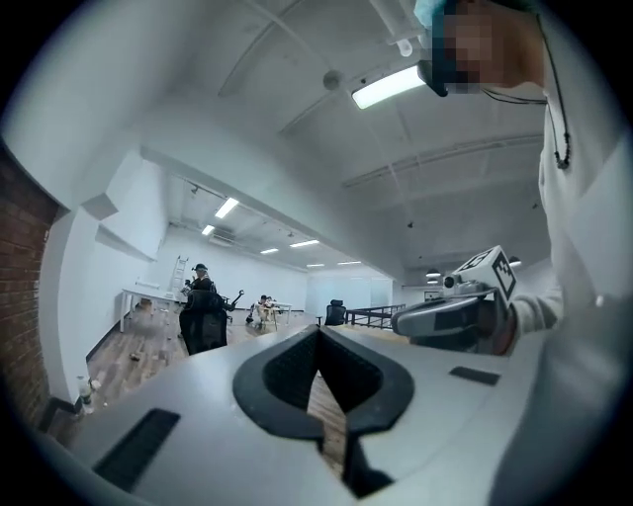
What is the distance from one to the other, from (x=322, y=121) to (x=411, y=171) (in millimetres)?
1763

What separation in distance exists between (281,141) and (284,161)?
31.7cm

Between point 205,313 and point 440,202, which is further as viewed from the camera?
point 440,202

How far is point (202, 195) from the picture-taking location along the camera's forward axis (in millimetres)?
3288

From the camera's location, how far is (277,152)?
1733 mm

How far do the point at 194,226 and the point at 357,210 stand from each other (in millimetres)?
6164

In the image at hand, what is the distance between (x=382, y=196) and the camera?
3115mm

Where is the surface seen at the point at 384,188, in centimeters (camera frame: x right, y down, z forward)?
(143.0, -136.1, 285.7)

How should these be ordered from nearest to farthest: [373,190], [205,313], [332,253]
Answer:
[205,313], [373,190], [332,253]

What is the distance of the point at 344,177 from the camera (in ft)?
8.895

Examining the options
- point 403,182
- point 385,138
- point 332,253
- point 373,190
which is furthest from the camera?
point 332,253

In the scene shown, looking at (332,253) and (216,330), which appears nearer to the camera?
(216,330)

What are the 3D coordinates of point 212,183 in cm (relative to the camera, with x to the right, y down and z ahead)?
(-105.0, -69.9, 124.6)

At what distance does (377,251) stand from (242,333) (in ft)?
14.526

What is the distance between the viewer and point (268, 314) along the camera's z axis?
4.355 metres

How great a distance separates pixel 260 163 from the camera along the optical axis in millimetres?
1561

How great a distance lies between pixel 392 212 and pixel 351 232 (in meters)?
1.560

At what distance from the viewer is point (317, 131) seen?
182.1cm

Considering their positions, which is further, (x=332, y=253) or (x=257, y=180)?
(x=332, y=253)

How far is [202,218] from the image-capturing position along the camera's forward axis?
4.682 metres

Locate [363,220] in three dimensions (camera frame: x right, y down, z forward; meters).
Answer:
(1.129, -0.763, 3.460)

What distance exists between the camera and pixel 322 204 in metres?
2.397

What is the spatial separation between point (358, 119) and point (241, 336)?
201.09 inches
